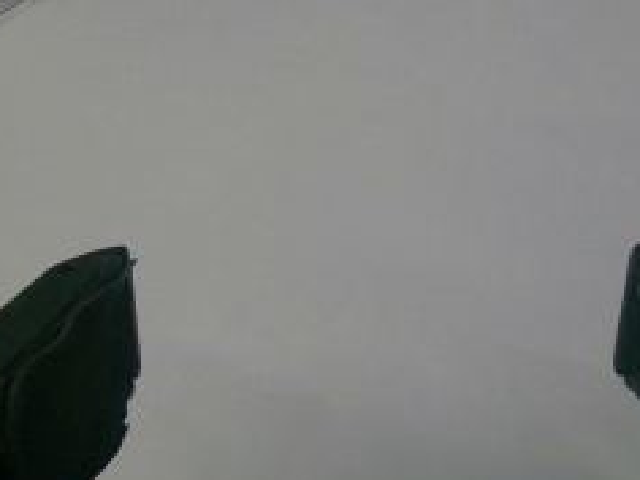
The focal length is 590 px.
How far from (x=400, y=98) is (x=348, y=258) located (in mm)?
100

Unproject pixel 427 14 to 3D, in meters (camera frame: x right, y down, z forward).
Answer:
(0.059, -0.124, 0.323)

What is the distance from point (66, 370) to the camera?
0.073 meters

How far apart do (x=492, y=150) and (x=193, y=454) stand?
6.10 inches

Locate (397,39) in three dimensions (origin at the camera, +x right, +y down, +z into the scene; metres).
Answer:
(0.041, -0.105, 0.307)

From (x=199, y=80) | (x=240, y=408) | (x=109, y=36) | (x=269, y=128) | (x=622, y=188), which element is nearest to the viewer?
(x=240, y=408)

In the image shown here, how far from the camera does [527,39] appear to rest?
0.289 metres

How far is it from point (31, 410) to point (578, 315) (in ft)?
0.491

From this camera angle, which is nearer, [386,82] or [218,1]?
[386,82]

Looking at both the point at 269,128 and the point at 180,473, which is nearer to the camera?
the point at 180,473

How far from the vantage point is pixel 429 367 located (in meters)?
0.165

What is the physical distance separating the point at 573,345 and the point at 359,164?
108mm

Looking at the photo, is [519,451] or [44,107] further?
[44,107]

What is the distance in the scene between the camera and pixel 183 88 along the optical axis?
11.78 inches

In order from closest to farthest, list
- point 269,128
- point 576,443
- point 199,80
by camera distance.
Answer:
1. point 576,443
2. point 269,128
3. point 199,80

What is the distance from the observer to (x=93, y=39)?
0.360 m

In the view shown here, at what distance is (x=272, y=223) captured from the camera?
0.216 meters

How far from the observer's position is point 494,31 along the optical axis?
0.299 m

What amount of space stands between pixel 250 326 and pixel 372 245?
50 mm

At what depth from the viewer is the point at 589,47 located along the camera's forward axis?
0.275 metres

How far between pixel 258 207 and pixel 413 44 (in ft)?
0.445

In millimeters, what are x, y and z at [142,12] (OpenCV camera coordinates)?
(-115, -147, 380)

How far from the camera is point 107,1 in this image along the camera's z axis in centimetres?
40.6
